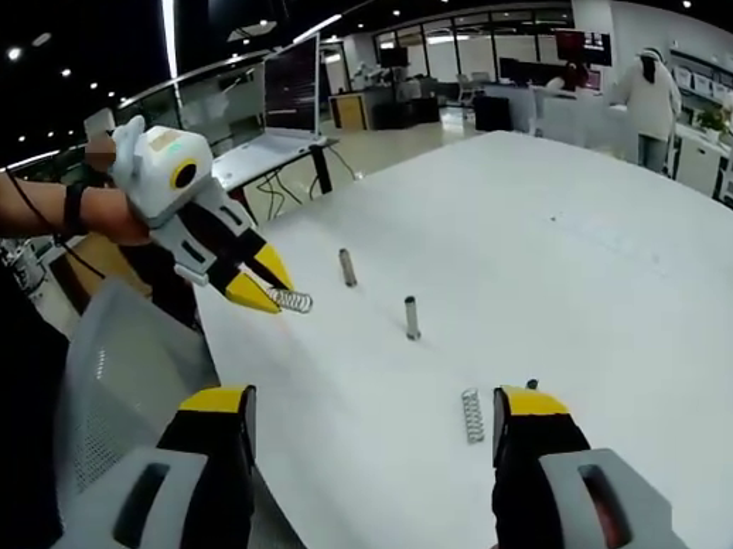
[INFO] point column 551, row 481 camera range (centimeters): 4.7
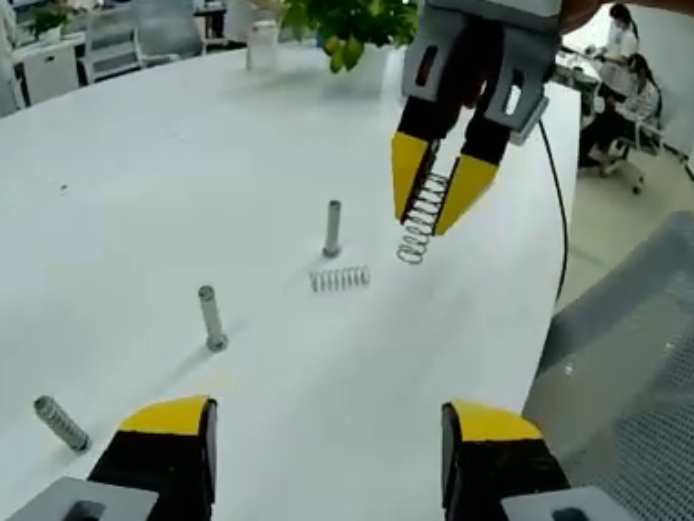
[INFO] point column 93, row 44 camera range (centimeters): 204.2
